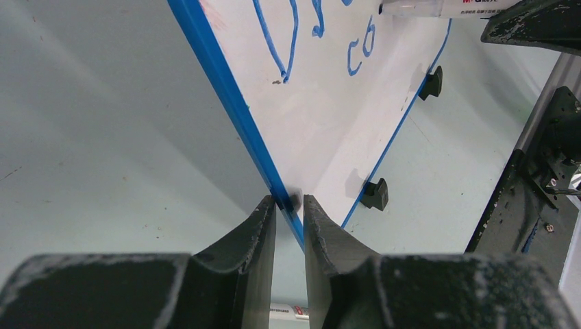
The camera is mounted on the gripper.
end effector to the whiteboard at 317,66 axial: 1.2 inches
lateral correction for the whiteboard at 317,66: right
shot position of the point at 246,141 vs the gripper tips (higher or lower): higher
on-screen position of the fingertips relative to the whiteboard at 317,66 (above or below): below
